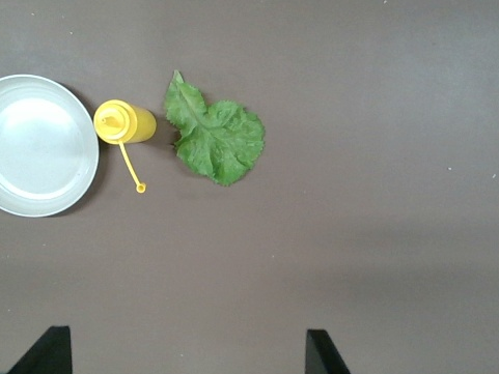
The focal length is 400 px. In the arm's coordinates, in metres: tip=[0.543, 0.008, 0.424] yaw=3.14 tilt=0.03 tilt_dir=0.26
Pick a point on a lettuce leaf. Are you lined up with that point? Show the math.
Lettuce leaf: pixel (218, 140)
Going straight down, the gripper lands at: (217, 196)
Offset right in the image ≈ 0.003 m
Offset up in the image ≈ 0.082 m
Image right, in the arm's axes = (cos(yaw), sin(yaw)) = (cos(3.14), sin(3.14)) = (-1.000, 0.002)
Image up, in the arm's axes = (-sin(yaw), cos(yaw)) = (-0.002, -1.000)
Move = offset right × image right + offset up × image up = 0.003 × (-1.000, 0.002) + 0.082 × (-0.002, -1.000) = (-0.003, -0.082) m
Target = tip + move = (0.543, 0.008) + (-0.003, -0.082) = (0.540, -0.074) m
Distance to move = √((-0.003)² + (-0.082)²) = 0.082 m
Lined up (within 0.02 m)? 0.082 ≥ 0.02, so no
